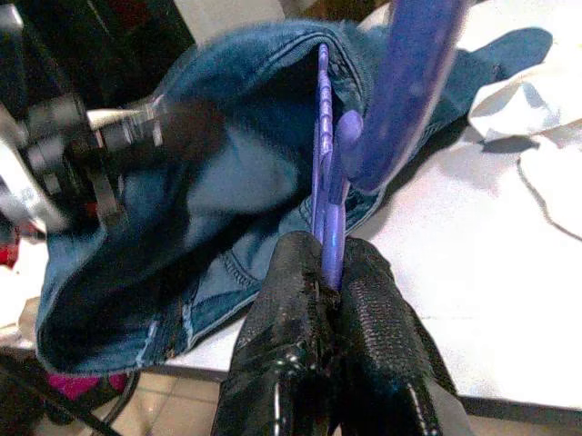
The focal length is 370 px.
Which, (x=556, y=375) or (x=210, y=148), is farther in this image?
(x=210, y=148)

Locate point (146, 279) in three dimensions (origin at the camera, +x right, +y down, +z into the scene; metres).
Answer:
(-0.112, 0.049, 0.280)

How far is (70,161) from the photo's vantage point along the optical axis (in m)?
0.19

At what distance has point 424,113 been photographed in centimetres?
5.6

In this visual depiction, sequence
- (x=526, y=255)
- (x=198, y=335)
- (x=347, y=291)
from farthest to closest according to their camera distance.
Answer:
(x=198, y=335), (x=526, y=255), (x=347, y=291)

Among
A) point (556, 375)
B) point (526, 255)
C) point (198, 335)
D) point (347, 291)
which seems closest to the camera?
point (347, 291)

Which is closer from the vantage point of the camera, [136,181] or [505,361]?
[505,361]

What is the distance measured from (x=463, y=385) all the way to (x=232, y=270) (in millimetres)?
168

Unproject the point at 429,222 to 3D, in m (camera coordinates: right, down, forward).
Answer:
(0.094, 0.005, 0.252)

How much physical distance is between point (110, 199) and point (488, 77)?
0.31 m

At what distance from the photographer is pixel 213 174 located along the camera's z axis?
24.4 cm

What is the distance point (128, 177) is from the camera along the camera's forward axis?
0.683 ft

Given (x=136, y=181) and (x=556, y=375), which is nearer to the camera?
(x=556, y=375)

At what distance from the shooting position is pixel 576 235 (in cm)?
19.4

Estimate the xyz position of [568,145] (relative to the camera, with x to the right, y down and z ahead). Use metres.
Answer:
(0.169, -0.043, 0.223)

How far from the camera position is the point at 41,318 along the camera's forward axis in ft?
0.71

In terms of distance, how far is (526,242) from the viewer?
20.8cm

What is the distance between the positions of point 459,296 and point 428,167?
0.13 meters

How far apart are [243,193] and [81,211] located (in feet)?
0.33

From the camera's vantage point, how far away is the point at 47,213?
184 millimetres

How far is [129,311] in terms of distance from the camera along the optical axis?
10.65 inches

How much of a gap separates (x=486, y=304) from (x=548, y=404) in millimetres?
51

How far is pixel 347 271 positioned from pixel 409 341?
2.0 cm
